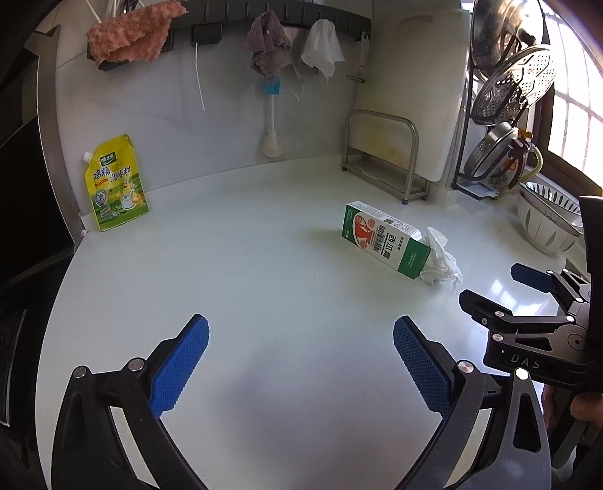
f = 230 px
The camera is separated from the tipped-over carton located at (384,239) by twenty-seven centimetres.
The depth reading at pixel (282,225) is thirty-five centimetres.
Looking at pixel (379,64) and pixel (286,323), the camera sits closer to pixel (286,323).
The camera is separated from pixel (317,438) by thirteen centimetres.
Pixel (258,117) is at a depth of forty-two centimetres.
